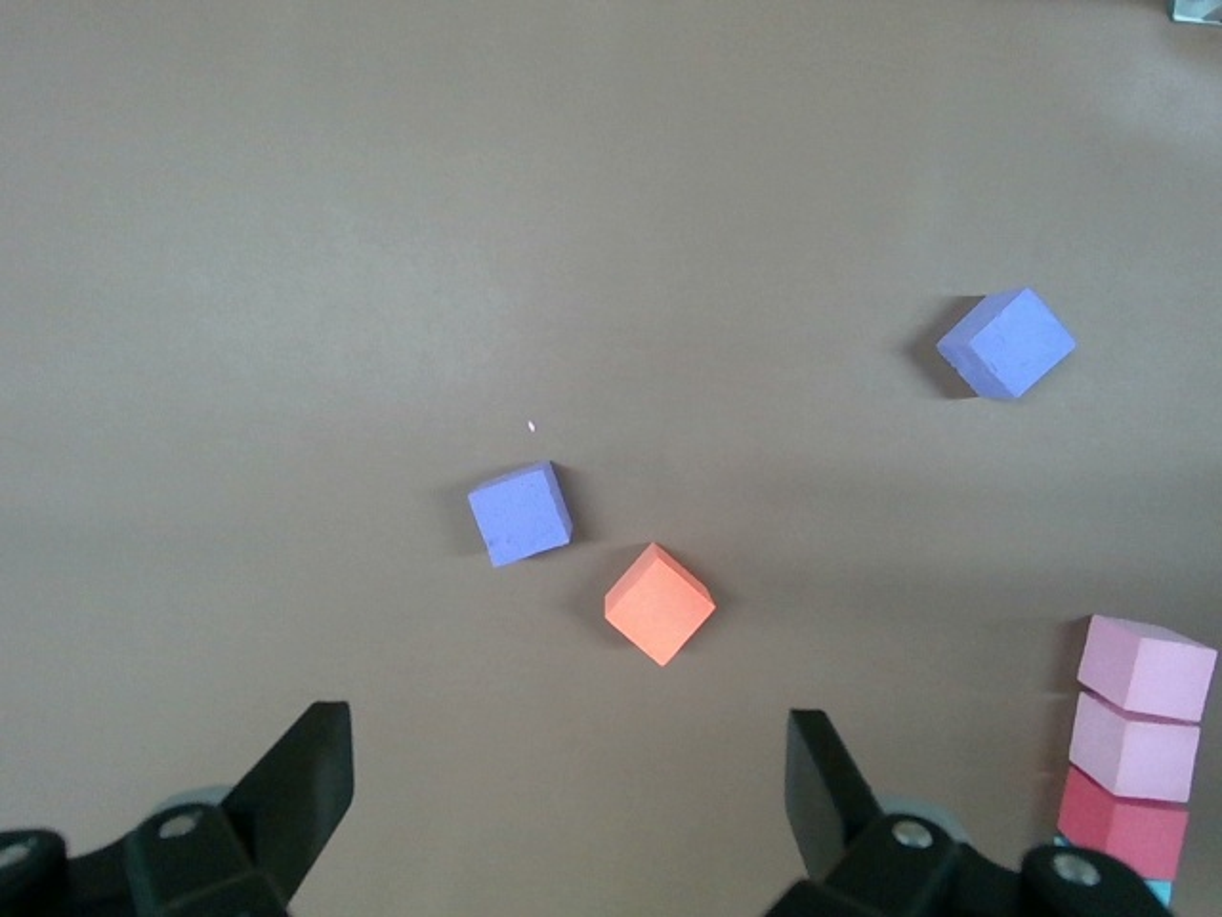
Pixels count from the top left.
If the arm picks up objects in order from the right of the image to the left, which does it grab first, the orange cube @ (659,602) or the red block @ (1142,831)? The red block
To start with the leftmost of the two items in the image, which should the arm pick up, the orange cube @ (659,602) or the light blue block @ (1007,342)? The orange cube
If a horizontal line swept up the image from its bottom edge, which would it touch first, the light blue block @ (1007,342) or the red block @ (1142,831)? The red block
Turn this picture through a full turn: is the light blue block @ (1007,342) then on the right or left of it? Right
